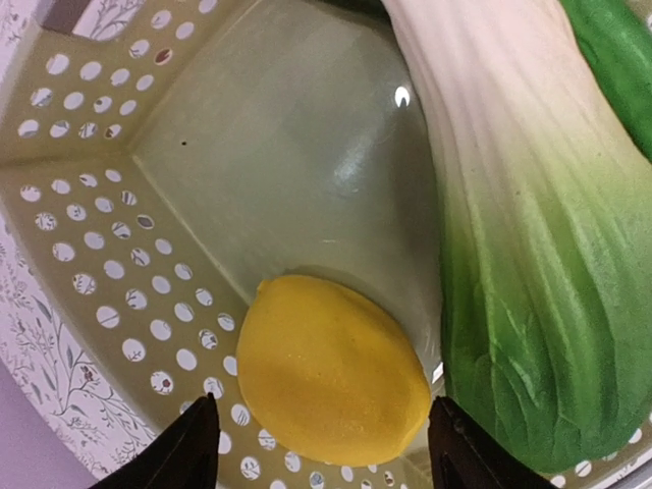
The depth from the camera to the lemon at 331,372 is 10.3 cm.
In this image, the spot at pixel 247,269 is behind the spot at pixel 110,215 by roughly 3.1 cm.
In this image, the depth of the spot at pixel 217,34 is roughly 13.4 cm.
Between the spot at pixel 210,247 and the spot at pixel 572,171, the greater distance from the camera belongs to the spot at pixel 210,247.
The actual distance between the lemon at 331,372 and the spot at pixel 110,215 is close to 11.1 cm.
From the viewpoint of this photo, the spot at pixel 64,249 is 10.4 cm away.
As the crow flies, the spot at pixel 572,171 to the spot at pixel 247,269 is 13.8 cm.
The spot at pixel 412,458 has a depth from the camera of 16.9 cm.
